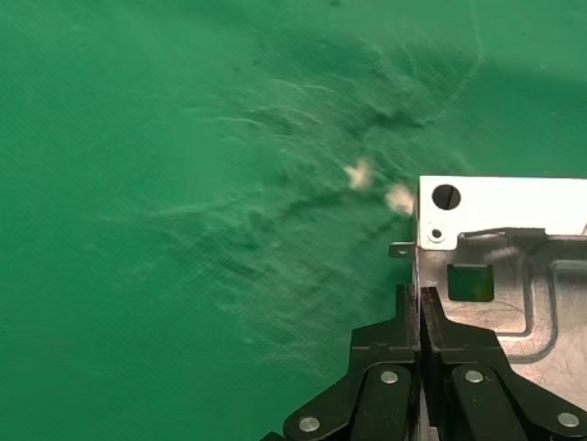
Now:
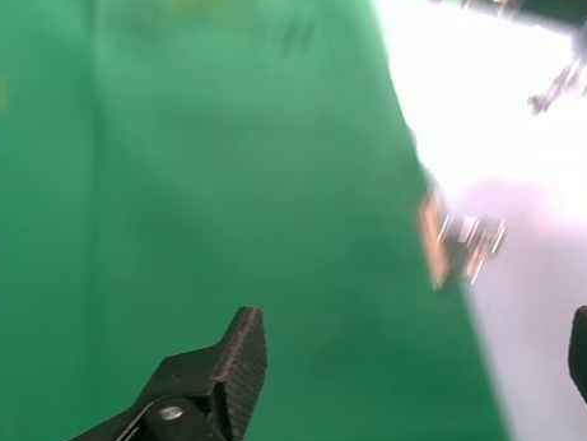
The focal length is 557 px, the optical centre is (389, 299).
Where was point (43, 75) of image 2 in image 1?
out of view
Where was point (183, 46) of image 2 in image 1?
out of view
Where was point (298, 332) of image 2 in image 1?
out of view
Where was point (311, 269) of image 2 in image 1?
out of view
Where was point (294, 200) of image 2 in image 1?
out of view
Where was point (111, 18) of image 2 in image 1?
out of view
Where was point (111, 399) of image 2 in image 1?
out of view
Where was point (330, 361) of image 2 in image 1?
out of view
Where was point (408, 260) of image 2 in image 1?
out of view
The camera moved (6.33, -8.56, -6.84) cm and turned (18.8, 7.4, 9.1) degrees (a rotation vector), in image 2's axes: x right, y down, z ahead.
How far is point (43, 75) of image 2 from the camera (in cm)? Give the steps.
Match in image 1: out of view, so can't triangulate
Depth by eye ≈ 31.4 cm
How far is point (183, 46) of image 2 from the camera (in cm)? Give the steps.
Match in image 1: out of view, so can't triangulate
Depth by eye ≈ 36.4 cm
